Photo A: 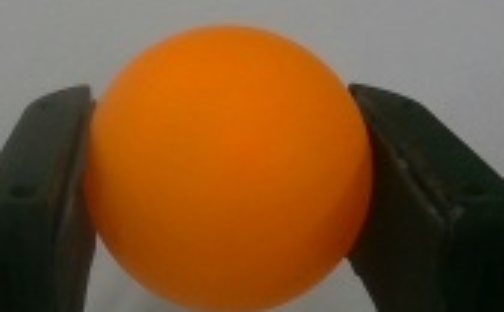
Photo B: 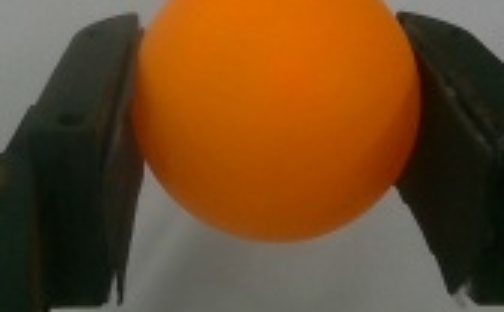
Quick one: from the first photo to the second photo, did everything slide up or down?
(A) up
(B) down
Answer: (A) up
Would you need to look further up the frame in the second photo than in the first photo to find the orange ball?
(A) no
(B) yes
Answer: (B) yes
